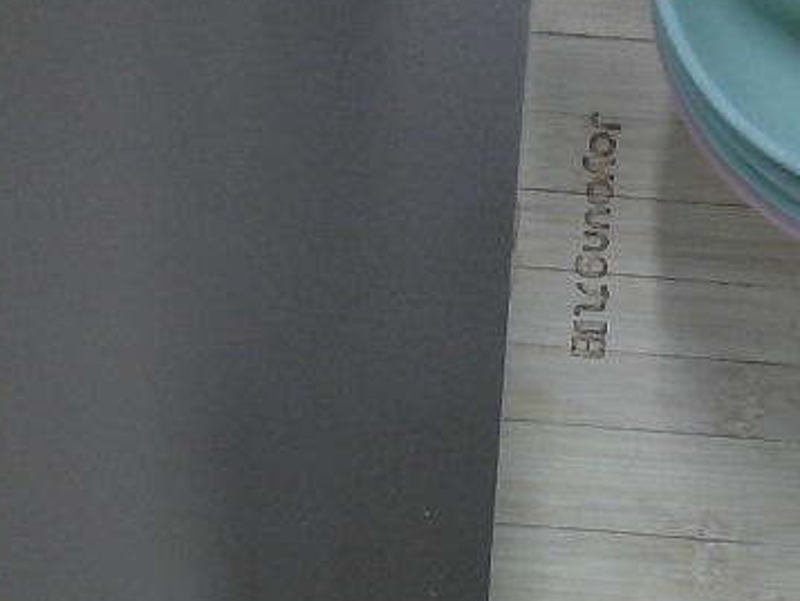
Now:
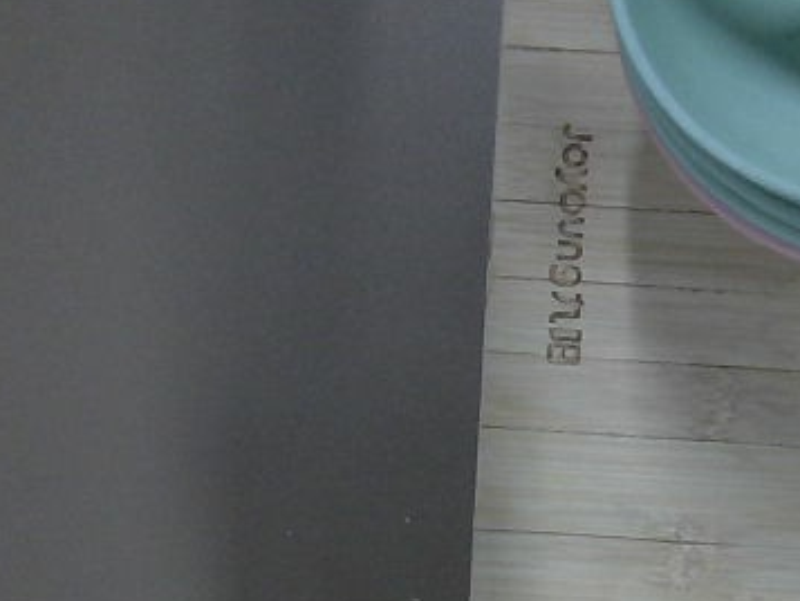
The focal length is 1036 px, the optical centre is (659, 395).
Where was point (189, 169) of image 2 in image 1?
[208, 152]
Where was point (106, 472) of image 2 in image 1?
[120, 459]
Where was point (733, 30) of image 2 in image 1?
[774, 18]
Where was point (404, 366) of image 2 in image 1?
[425, 357]
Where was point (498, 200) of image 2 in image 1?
[523, 189]
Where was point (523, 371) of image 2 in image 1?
[546, 363]
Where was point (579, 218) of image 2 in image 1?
[606, 209]
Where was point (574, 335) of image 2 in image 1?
[599, 327]
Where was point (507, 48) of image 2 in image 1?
[535, 33]
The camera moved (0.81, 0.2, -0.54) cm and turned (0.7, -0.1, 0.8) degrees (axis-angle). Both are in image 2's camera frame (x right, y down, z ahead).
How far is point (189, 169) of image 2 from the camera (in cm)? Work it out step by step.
In image 1: (208, 152)
Lens distortion: small
With the camera's turn undone = (208, 152) rotated by (-0.7, 0.1, -0.8) degrees = (208, 172)
Shift in x = 208 − 189 = 19 px
Pixels from centre = 208 − 659 = -451 px
Depth = (focal length × move right − pixels from centre × move ahead) ÷ shift = (1036 × 0.81 − (-451) × (-0.54)) ÷ 19 = (839.16 − 243.54) ÷ 19 = 595.62 ÷ 19 = 31.3 cm
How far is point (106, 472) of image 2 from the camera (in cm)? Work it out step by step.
In image 1: (120, 459)
Lens distortion: small
With the camera's turn undone = (120, 459) rotated by (-0.7, 0.1, -0.8) degrees = (123, 479)
Shift in x = 123 − 106 = 17 px
Pixels from centre = 123 − 659 = -536 px
Depth = (focal length × move right − pixels from centre × move ahead) ÷ shift = (1036 × 0.81 − (-536) × (-0.54)) ÷ 17 = (839.16 − 289.44) ÷ 17 = 549.72 ÷ 17 = 32.3 cm
